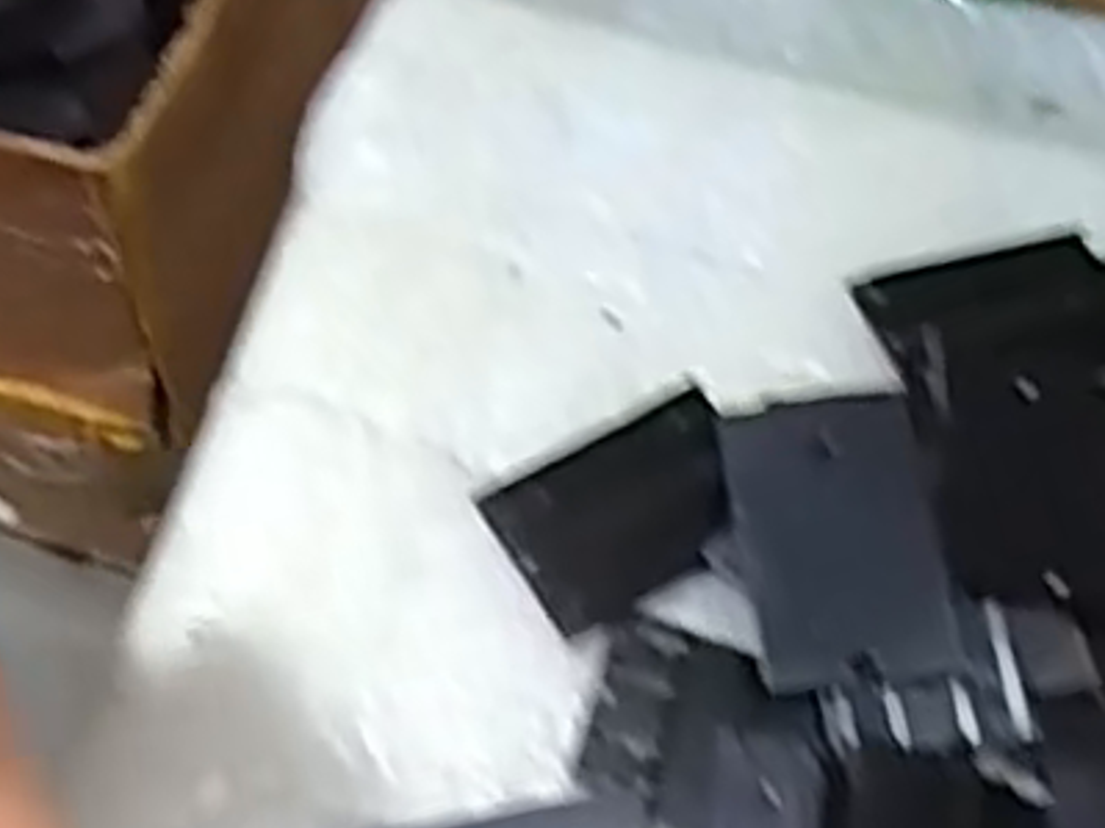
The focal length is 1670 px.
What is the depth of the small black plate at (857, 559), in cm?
31.9
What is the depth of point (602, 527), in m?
0.336
